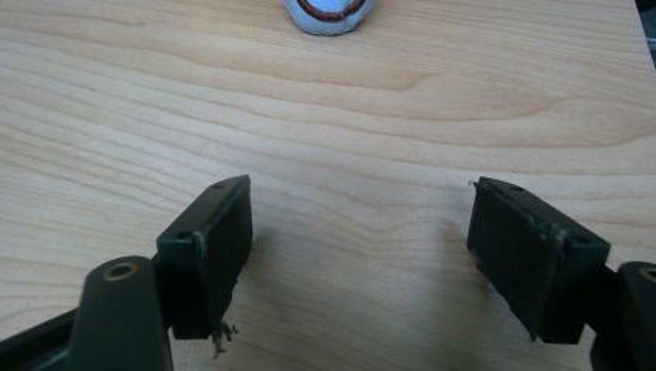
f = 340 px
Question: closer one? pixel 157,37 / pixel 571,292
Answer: pixel 571,292

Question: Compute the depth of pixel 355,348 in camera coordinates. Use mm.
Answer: 93

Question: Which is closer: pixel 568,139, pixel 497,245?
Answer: pixel 497,245

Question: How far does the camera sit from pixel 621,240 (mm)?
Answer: 108

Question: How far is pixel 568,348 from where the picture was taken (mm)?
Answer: 93

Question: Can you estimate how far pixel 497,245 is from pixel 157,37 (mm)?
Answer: 164

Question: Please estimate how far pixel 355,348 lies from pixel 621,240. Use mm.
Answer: 93

